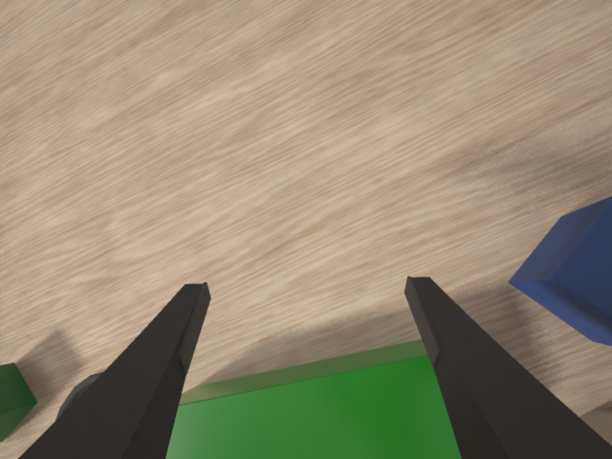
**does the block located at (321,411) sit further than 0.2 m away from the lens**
No

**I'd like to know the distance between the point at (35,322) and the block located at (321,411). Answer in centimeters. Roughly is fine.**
25

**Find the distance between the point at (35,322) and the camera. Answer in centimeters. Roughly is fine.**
26

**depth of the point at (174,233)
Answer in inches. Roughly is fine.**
10

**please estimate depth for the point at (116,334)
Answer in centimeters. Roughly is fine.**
24

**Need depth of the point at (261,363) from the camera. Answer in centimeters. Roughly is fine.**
21

